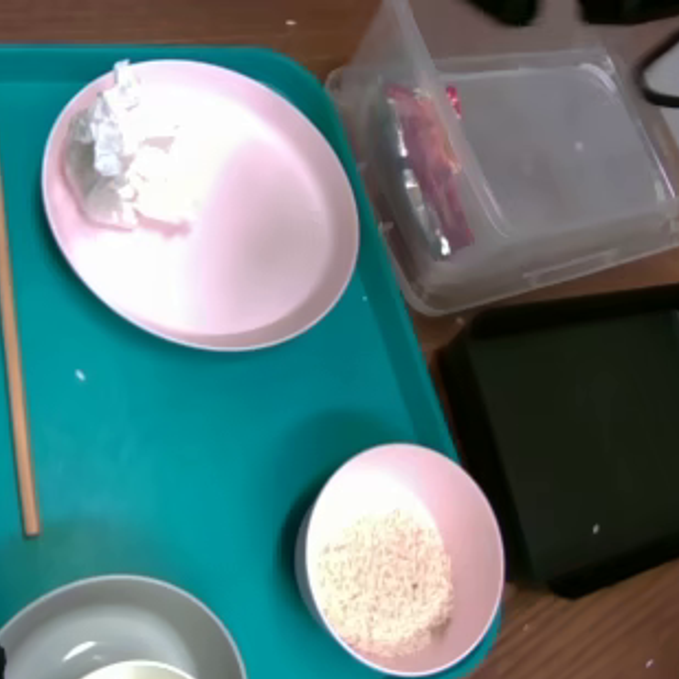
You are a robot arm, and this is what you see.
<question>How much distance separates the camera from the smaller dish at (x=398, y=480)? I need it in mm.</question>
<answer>~418 millimeters</answer>
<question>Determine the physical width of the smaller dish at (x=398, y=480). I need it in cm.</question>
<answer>~12.1 centimeters</answer>
